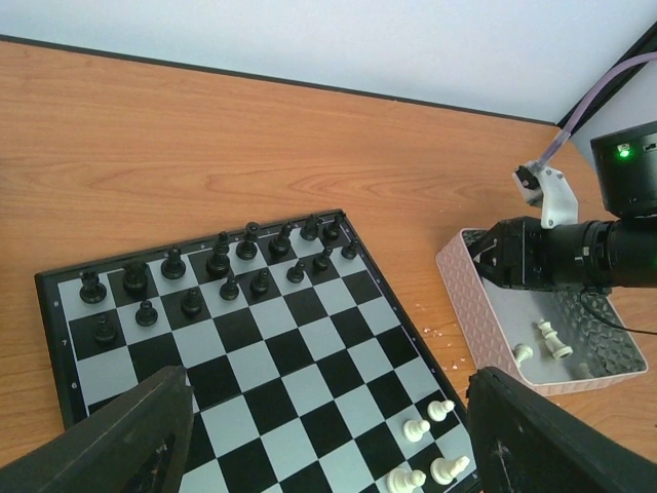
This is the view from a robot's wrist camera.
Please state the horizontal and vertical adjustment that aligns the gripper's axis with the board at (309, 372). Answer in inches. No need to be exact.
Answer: Go 1 in to the left and 6 in down.
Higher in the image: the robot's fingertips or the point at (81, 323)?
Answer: The point at (81, 323) is higher in the image.
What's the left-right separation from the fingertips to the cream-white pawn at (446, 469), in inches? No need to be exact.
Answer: 3 in to the right.
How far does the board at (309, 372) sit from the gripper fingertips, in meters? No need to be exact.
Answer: About 0.23 m from the board at (309, 372).
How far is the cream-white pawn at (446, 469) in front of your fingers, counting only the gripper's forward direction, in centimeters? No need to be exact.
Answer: That'd be 13 cm.
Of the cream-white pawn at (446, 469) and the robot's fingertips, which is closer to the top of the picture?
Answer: The robot's fingertips are closer to the top edge than the cream-white pawn at (446, 469).
